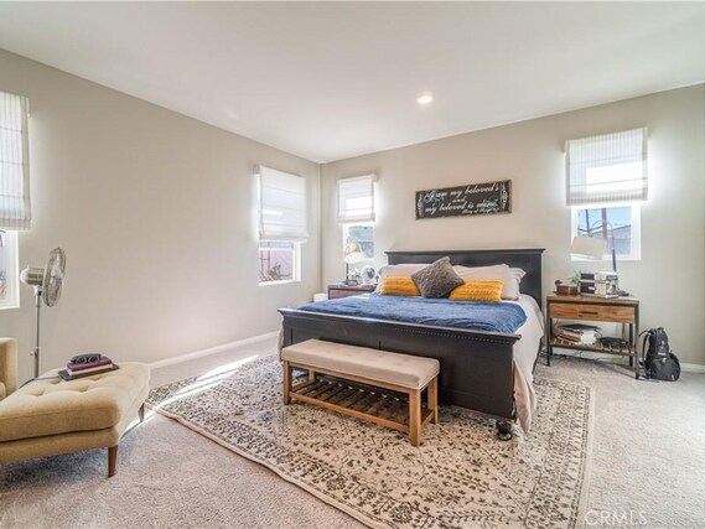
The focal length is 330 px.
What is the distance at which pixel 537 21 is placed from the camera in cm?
234

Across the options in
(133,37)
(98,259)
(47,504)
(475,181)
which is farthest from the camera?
(475,181)

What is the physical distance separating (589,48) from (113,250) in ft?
14.6

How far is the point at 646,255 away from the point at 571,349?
1.22 meters

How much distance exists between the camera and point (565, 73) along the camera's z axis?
3.04 m

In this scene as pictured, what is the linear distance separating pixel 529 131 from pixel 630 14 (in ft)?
5.67

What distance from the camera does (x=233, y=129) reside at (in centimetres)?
408

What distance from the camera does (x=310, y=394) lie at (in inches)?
99.9

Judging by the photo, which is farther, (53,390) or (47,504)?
(53,390)

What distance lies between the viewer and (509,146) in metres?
4.15

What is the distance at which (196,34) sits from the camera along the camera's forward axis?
2337 millimetres

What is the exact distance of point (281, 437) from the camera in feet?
6.85

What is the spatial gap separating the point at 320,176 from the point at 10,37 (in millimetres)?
3917

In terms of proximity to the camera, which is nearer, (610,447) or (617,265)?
(610,447)

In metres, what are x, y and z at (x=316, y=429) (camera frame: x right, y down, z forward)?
(-0.25, 1.11, 2.20)

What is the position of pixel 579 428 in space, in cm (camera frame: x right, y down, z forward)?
(151, 110, 228)

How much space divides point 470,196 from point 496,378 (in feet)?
9.26

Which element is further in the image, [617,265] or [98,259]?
[617,265]

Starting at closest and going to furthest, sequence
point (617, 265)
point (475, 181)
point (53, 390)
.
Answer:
point (53, 390) → point (617, 265) → point (475, 181)

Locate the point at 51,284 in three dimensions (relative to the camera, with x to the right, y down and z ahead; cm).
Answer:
(-212, 14, 219)

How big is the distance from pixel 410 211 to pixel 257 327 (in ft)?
9.08

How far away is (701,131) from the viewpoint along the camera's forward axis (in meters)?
3.32

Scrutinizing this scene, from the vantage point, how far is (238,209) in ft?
13.9
